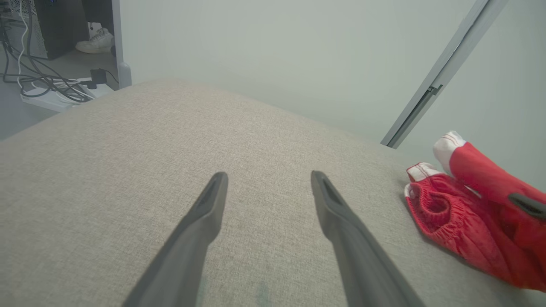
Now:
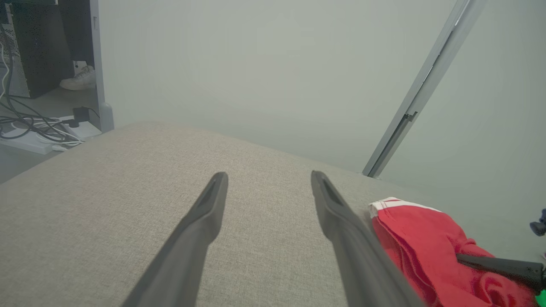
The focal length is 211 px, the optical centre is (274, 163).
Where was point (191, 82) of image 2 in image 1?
[211, 44]
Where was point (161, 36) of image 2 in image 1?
out of view
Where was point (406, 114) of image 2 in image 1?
[430, 87]
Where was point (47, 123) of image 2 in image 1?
[67, 84]
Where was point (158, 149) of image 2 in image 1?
[183, 101]
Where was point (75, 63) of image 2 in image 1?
[90, 24]
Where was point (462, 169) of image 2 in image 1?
[480, 150]
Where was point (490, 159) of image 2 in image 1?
[511, 141]
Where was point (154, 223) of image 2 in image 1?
[186, 162]
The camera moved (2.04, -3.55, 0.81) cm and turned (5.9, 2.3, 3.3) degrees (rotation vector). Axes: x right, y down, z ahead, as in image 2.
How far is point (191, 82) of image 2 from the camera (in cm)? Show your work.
Same point in image 1: (211, 44)
Lens distortion: small
Without the rotation = (211, 44) rotated by (-5.9, -2.3, -3.3) degrees = (199, 74)
Disparity in x = 199 - 191 = 8 px, too small to triangulate
Estimated depth ~ 66.8 cm
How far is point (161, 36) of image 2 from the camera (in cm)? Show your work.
Same point in image 1: out of view, so can't triangulate
Estimated depth ~ 60.4 cm
